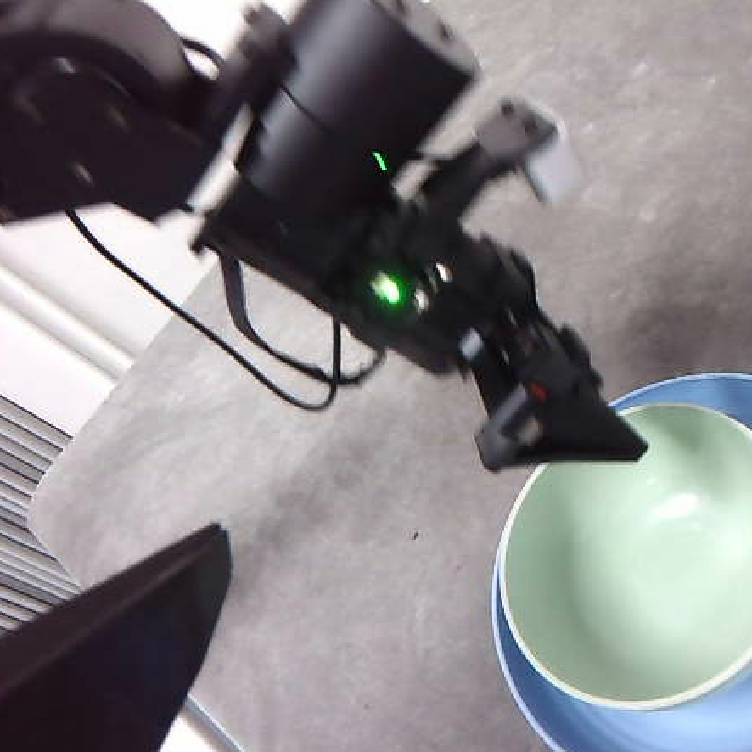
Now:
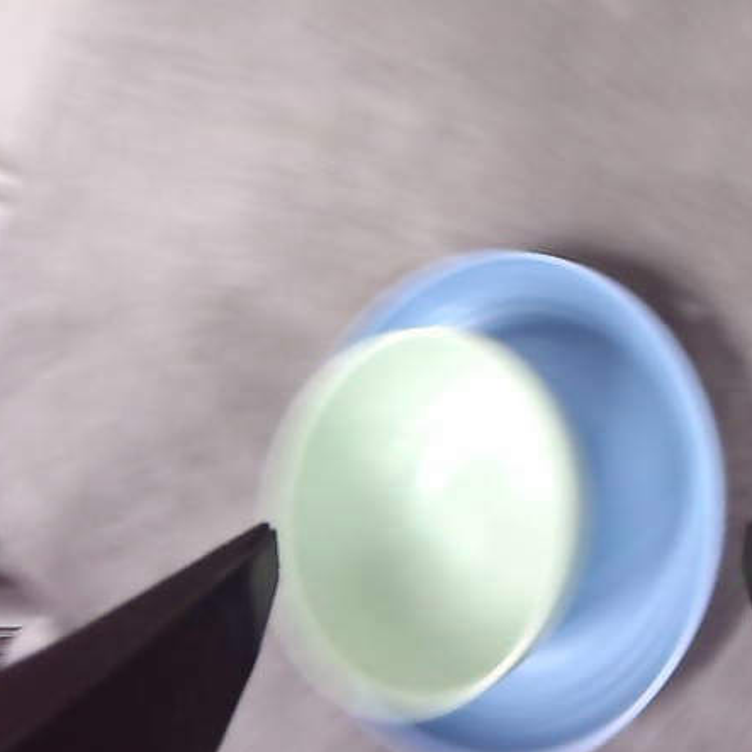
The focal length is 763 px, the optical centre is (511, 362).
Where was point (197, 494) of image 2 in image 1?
[284, 524]
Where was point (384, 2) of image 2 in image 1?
[487, 211]
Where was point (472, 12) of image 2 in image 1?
[547, 217]
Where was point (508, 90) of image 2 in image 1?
[567, 259]
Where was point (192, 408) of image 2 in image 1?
[292, 463]
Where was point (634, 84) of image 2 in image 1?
[650, 255]
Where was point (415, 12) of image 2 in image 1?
[508, 217]
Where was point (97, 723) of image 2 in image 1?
on the gripper
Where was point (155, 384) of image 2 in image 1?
[263, 449]
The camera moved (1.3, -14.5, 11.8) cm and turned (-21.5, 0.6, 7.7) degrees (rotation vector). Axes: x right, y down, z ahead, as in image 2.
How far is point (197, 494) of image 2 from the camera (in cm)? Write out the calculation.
Same point in image 1: (284, 524)
Lens distortion: small
Corrected for the turn = (284, 524) rotated by (21.5, -0.6, -7.7) degrees = (283, 264)
Parallax in y = 264 − 494 = -230 px
Pixels from centre = 264 − 362 = -98 px
Depth = (focal length × move down − pixels from centre × move ahead) ÷ parallax = (763 × (-14.5) − (-98) × 11.8) ÷ (-230) = (-11063.5 − (-1156.4)) ÷ (-230) = -9907.1 ÷ (-230) = 43.1 cm
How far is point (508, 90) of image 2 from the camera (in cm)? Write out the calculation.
Same point in image 1: (567, 259)
Lens distortion: small
Corrected for the turn = (567, 259) rotated by (21.5, -0.6, -7.7) degrees = (529, -71)
Parallax in y = -71 − 90 = -161 px
Pixels from centre = -71 − 362 = -433 px
Depth = (focal length × move down − pixels from centre × move ahead) ÷ parallax = (763 × (-14.5) − (-433) × 11.8) ÷ (-161) = (-11063.5 − (-5109.4)) ÷ (-161) = -5954.1 ÷ (-161) = 37.0 cm
